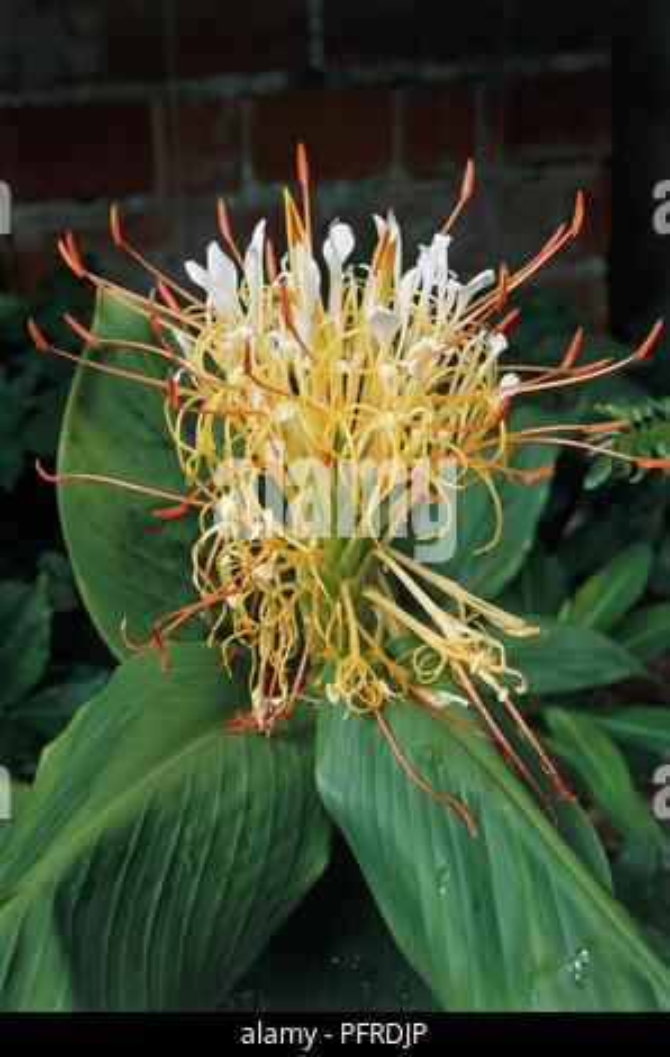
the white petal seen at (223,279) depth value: 89 cm
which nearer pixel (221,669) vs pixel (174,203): pixel (221,669)
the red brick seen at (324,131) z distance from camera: 164 cm
